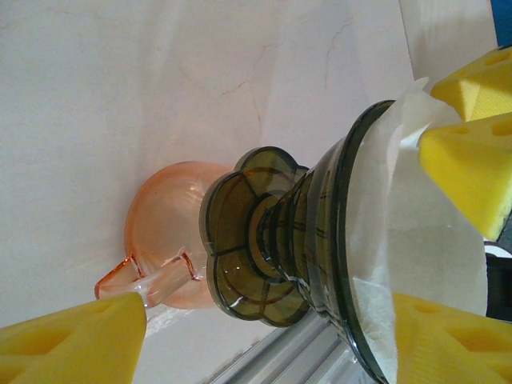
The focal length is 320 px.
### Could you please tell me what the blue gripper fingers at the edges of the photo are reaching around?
The gripper fingers are actually yellow, not blue.

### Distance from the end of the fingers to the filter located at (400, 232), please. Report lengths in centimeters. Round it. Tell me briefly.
About 5 cm from the filter located at (400, 232).

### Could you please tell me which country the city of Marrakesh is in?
Morocco.

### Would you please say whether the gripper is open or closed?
It is open.

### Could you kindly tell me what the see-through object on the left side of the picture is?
It is a pinkish-orange transparent cup with a handle.

